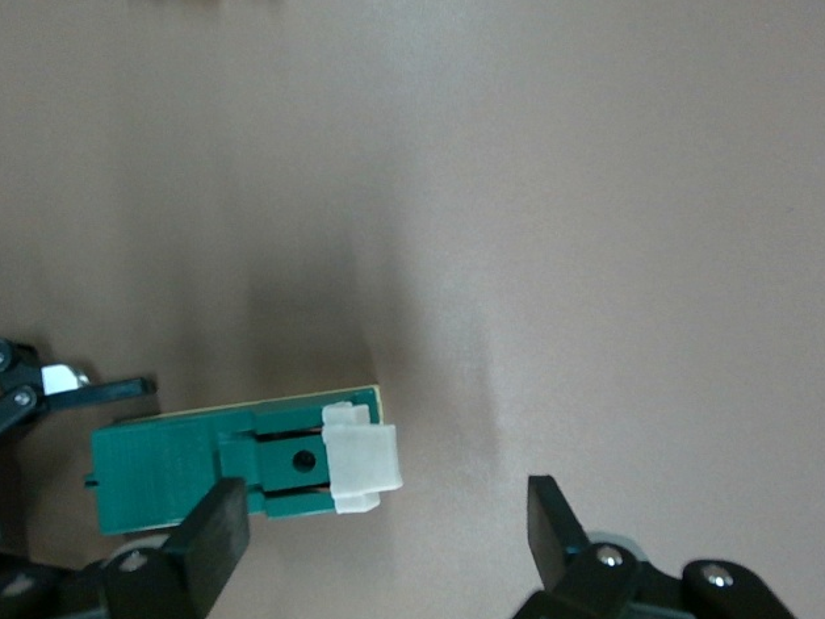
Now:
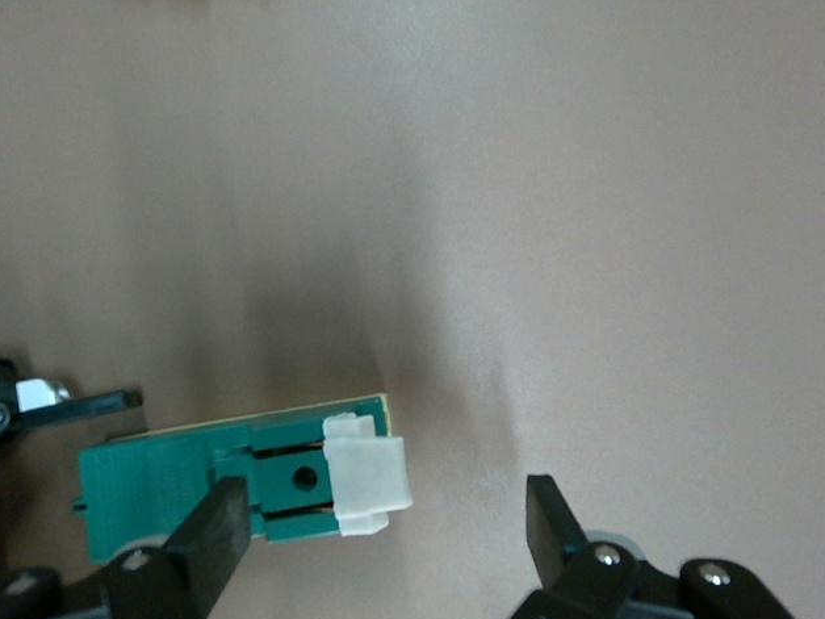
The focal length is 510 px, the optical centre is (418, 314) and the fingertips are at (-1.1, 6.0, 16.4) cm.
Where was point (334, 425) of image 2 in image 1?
[332, 412]
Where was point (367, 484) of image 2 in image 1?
[361, 467]
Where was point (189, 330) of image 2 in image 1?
[196, 320]
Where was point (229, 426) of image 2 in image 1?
[233, 411]
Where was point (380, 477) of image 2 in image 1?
[374, 460]
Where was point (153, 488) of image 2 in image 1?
[161, 467]
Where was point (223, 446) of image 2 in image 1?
[228, 429]
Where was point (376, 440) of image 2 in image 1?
[370, 428]
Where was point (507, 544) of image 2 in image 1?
[487, 527]
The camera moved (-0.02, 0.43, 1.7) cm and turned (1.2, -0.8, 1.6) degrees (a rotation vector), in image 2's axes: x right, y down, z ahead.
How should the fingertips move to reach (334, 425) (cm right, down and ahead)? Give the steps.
In image 1: (332, 412)
Lens distortion: small
Without the rotation = (332, 412) rotated by (-1.2, 0.8, -1.6) degrees = (342, 425)
Shift in x = 342 - 334 = 8 px, too small to triangulate
Estimated depth: about 17.2 cm
Right of the camera = (x - centre x) * depth / focal length = (334 - 418) * 17.2 / 510 = -2.8 cm
Down from the camera = (y - centre y) * depth / focal length = (425 - 314) * 17.2 / 510 = 3.7 cm
From the fingertips = (right, down, depth) - fingertips = (-2.8, 3.7, 17.2) - (-1.1, 6.0, 16.4) = (-1.7, -2.3, 0.8) cm
If I closed now, would that point be between the fingertips? no
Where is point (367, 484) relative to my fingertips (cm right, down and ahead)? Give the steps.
In image 1: (361, 467)
Lens distortion: small
Without the rotation = (361, 467) rotated by (-1.2, 0.8, -1.6) degrees = (372, 480)
Shift in x = 372 - 367 = 5 px, too small to triangulate
Estimated depth: about 16.6 cm
Right of the camera = (x - centre x) * depth / focal length = (367 - 418) * 16.6 / 510 = -1.7 cm
Down from the camera = (y - centre y) * depth / focal length = (484 - 314) * 16.6 / 510 = 5.5 cm
From the fingertips = (right, down, depth) - fingertips = (-1.7, 5.5, 16.6) - (-1.1, 6.0, 16.4) = (-0.6, -0.5, 0.2) cm
If I closed now, would that point be between the fingertips? yes
